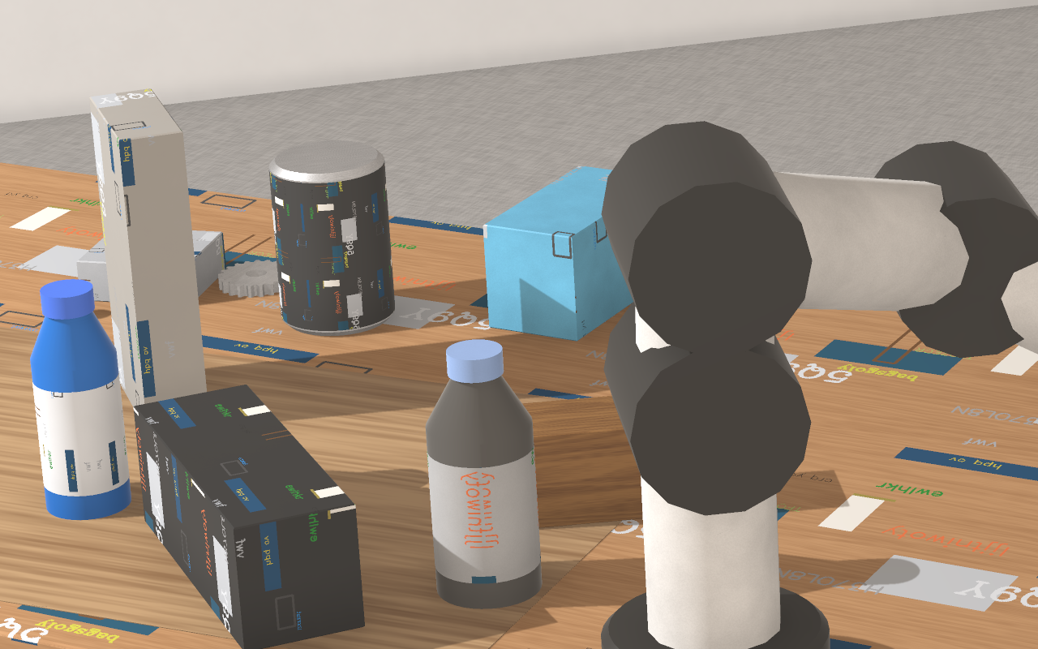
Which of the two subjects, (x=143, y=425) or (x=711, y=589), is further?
(x=143, y=425)

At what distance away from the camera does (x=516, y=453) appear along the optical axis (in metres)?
1.99

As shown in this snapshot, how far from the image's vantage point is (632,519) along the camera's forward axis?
2116 millimetres

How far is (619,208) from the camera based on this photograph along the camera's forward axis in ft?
5.99

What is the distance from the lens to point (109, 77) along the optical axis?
217.55 inches

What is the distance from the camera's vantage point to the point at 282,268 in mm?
2411

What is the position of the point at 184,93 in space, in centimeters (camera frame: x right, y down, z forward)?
(-49.4, -34.1, 555.7)

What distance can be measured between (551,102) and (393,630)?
3.50 metres

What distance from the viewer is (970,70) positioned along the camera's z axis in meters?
5.50

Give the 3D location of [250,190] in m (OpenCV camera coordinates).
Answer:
(-0.368, -0.184, 5.169)

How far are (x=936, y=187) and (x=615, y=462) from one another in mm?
269

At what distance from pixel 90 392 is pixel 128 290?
140 mm

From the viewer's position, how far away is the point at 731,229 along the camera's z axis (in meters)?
1.78

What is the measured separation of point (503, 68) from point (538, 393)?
3.36m

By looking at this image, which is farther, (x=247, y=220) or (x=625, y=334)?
(x=247, y=220)

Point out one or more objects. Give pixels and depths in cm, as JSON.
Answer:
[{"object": "gear", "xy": [250, 279], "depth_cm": 249.6}]

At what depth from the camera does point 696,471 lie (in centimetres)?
182.2

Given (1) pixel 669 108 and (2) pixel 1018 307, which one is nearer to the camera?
(2) pixel 1018 307
